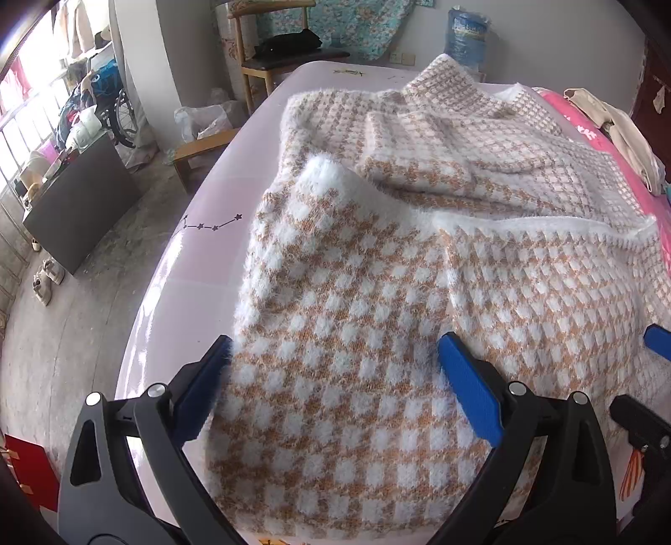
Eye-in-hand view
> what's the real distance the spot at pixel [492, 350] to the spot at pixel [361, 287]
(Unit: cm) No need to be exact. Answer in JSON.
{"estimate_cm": 7}
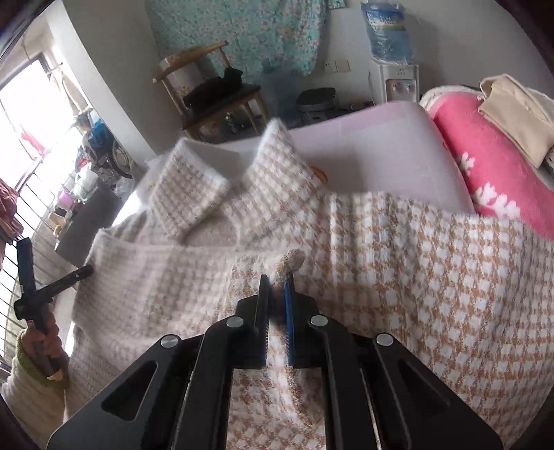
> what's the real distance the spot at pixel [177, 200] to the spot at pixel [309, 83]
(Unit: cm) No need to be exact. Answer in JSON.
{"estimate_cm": 147}
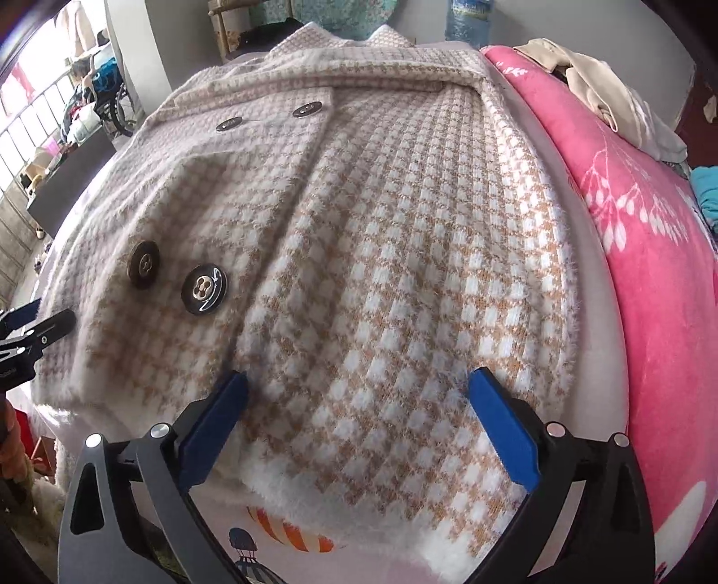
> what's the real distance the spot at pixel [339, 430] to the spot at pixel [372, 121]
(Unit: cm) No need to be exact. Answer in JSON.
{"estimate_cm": 22}
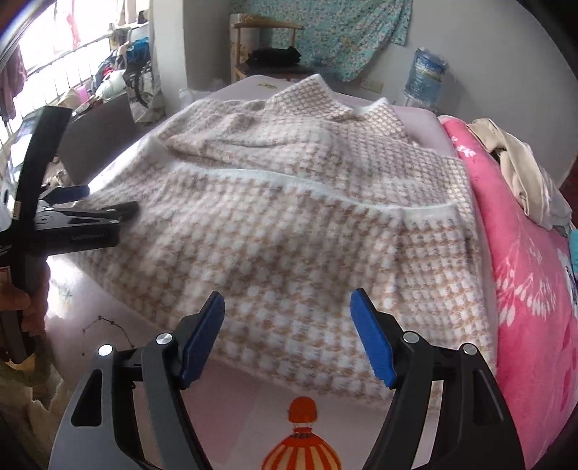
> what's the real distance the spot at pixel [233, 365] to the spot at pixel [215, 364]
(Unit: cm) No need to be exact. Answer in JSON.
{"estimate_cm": 3}
